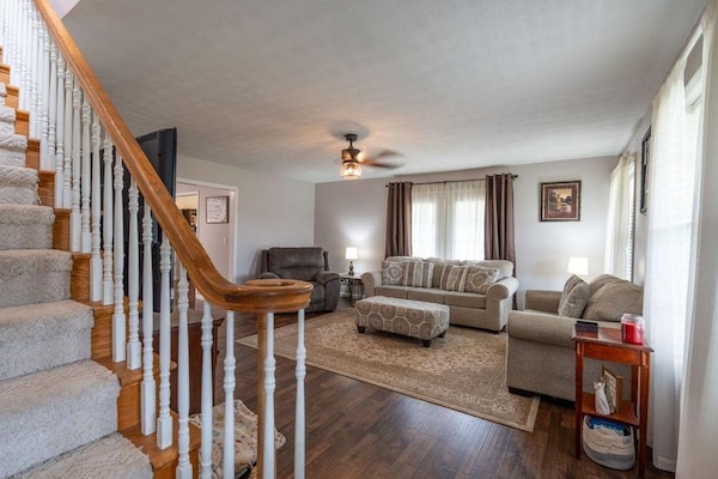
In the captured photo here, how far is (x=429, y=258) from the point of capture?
5970mm

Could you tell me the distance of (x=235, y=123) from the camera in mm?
3488

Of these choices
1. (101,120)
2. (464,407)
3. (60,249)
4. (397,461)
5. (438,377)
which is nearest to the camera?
(101,120)

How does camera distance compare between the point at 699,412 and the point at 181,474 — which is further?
the point at 699,412

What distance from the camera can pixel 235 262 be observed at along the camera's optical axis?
224 inches

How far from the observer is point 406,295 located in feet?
17.0

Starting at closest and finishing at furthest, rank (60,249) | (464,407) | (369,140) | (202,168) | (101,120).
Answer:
(101,120), (60,249), (464,407), (369,140), (202,168)

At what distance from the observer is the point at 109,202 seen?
51.0 inches

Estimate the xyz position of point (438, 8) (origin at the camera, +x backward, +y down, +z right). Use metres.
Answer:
(-1.71, -1.15, 0.40)

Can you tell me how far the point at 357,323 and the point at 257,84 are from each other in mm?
2863

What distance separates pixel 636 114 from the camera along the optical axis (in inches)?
124

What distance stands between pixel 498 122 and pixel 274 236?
4.42 meters

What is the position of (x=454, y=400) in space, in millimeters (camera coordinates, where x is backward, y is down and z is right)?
(-2570, 1205, 710)

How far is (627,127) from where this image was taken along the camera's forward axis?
3521 millimetres

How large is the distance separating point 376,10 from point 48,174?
5.95ft

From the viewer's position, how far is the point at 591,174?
15.9 ft

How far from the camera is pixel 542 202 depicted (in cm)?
521

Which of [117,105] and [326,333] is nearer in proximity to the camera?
[117,105]

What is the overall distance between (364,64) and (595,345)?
7.30ft

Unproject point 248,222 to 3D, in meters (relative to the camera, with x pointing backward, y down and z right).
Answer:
(-5.95, -0.31, -1.95)

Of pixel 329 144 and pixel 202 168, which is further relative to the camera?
pixel 202 168

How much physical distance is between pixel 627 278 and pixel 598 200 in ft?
5.81

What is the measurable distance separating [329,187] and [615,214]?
16.2ft
